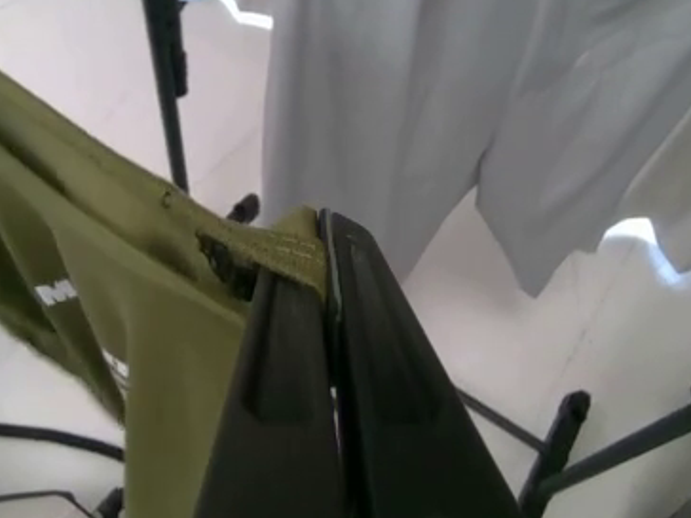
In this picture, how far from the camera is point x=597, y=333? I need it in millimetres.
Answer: 1253
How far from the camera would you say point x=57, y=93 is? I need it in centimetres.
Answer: 140.3
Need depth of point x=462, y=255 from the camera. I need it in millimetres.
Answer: 1314
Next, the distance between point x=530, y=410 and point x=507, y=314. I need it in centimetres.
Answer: 19.4
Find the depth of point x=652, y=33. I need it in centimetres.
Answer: 55.4
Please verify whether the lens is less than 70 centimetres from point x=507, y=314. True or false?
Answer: false
